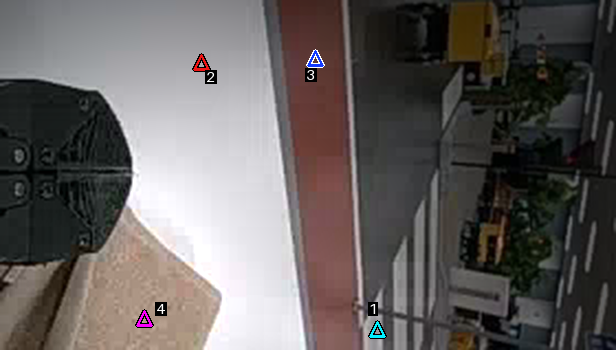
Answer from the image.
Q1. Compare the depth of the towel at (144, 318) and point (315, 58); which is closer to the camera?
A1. The towel at (144, 318), by the look of it.

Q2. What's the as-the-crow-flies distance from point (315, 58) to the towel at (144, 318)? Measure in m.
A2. Somewhere around 2.52 metres.

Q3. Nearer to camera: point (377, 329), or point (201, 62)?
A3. The nearer one is point (201, 62).

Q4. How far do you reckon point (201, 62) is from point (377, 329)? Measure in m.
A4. roughly 4.20 metres

